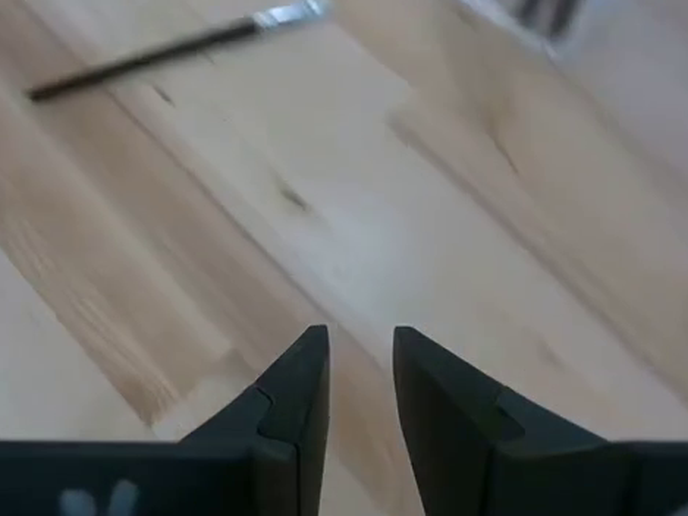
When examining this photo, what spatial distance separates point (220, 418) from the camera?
0.06 metres

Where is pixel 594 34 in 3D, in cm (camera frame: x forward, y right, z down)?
(22.3, 11.4, -10.2)

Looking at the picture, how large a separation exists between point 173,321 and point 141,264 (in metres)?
0.03

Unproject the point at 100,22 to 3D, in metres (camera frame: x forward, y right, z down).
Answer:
(0.214, -0.113, -0.109)

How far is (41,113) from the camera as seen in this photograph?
202 millimetres

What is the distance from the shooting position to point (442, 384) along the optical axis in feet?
0.25

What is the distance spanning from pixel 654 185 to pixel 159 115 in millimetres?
214

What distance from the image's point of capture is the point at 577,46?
0.727ft

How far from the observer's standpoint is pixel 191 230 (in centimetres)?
19.3

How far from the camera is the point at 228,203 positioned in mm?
197

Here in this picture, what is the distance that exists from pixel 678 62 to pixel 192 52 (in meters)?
0.22

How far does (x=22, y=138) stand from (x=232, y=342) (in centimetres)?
13.0

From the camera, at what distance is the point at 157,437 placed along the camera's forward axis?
0.573 feet

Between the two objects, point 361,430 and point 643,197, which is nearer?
point 361,430

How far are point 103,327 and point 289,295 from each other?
0.07 m

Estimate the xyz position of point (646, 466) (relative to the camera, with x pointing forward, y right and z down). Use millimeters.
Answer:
(37, 23, 16)

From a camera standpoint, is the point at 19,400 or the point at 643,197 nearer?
the point at 19,400

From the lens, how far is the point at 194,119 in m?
0.20

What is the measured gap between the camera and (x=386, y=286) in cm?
19.2

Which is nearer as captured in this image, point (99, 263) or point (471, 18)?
point (99, 263)

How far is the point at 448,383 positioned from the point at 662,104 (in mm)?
206
